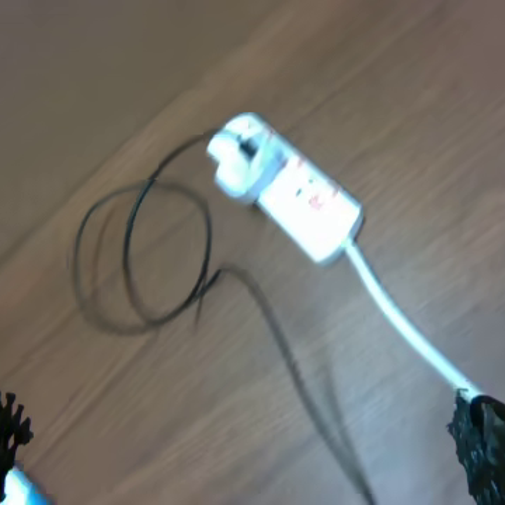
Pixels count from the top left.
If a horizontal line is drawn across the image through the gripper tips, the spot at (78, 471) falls below it.
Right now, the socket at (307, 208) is 38.2 cm from the gripper tips.
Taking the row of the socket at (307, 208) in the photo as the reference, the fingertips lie below it.
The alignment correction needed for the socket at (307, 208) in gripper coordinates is 6.2 cm right and 8.2 cm down.
